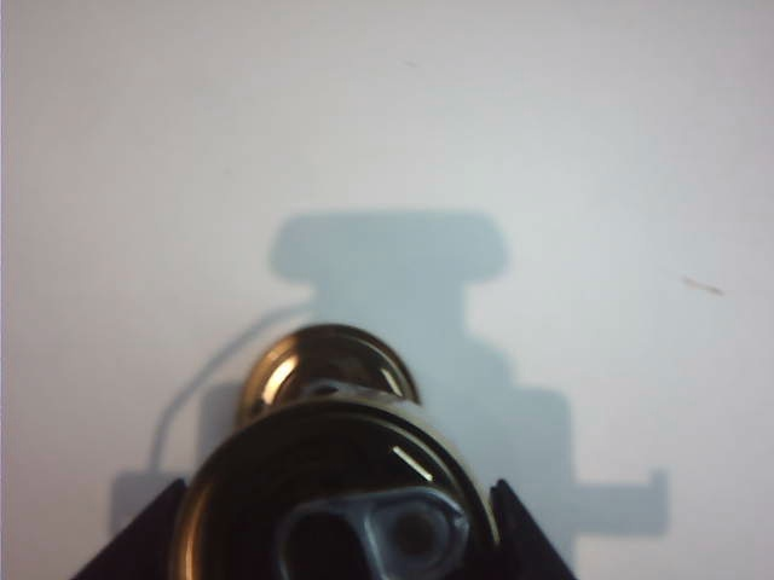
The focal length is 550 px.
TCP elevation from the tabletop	9.5cm
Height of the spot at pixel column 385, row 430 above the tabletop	10.4cm
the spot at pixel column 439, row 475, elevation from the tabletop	10.3cm
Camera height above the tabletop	19.5cm
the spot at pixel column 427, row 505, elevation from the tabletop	10.4cm
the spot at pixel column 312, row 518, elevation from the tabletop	10.3cm
